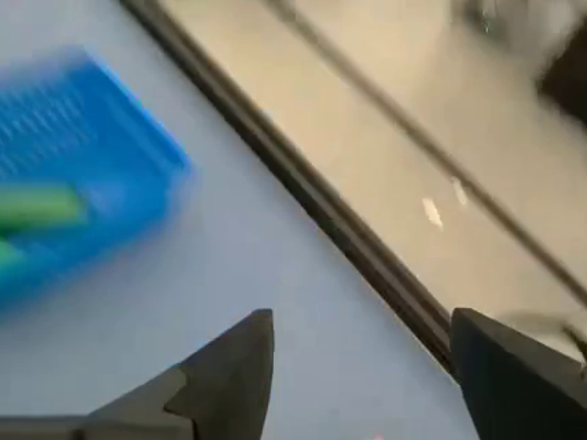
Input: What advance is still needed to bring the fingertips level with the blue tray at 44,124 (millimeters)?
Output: 194
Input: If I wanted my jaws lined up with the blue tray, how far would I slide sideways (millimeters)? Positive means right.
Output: -186
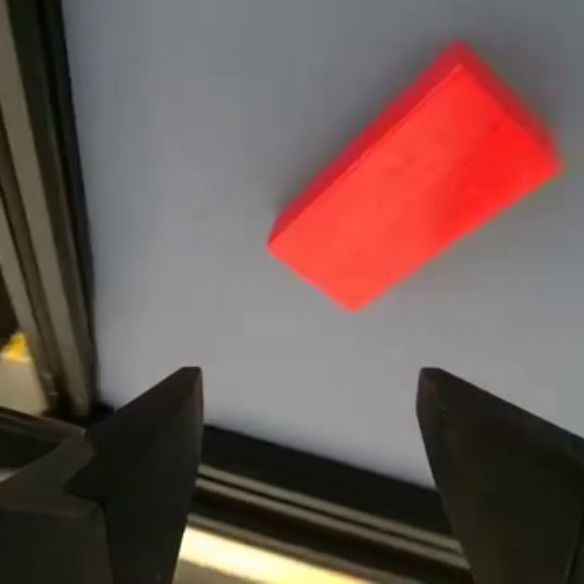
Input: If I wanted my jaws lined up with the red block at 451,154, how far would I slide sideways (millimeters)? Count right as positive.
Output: 23
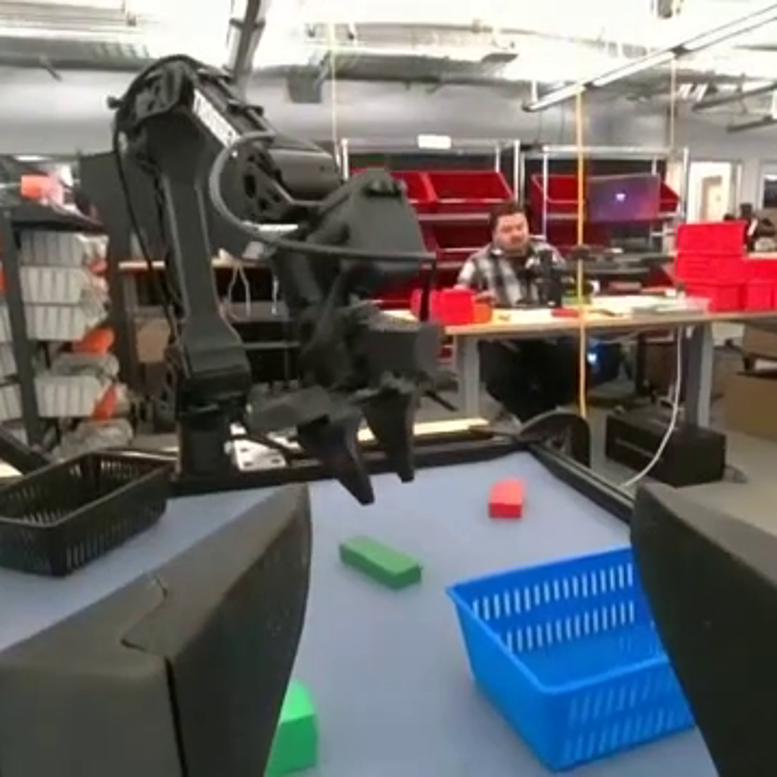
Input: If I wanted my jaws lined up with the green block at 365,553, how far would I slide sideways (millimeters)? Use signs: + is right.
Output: -42
